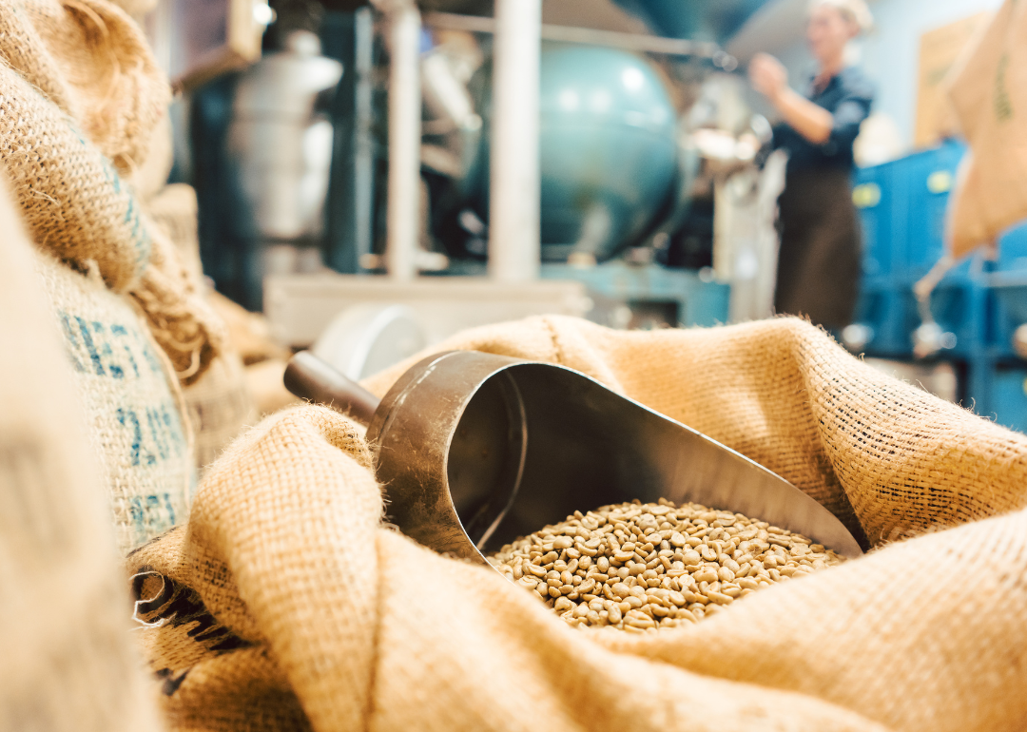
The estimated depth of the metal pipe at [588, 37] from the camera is 260 centimeters.
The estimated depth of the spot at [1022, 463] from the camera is 61 centimeters.
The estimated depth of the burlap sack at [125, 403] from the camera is 74 centimeters.
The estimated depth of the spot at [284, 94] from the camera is 255 centimeters.
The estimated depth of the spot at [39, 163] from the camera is 67 centimeters.
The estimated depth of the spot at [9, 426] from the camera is 41 centimeters.
